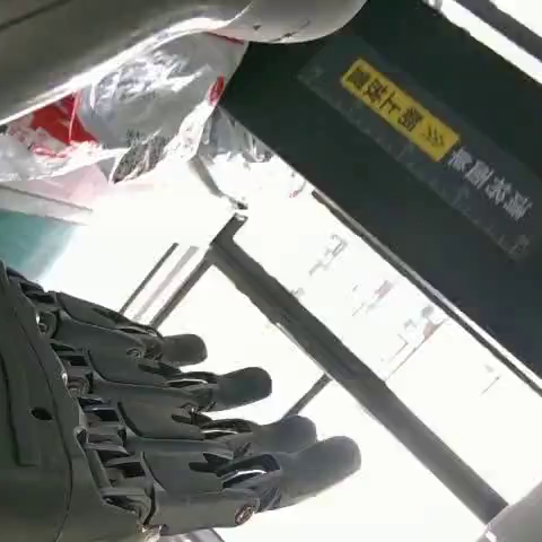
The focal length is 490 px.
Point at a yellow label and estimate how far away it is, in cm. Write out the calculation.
Pixel: (364, 81)
Endpoints: (349, 69), (449, 150)
Span in pixels = sqrt((449 - 349)^2 + (150 - 69)^2) = 129 px
Actual span: about 9.3 cm
Depth = focal length * actual span / span in pixels = 490 * 9.3 / 129 = 35.3 cm
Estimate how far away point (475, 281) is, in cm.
32.5
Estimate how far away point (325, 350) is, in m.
2.998
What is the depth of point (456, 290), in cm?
32.7
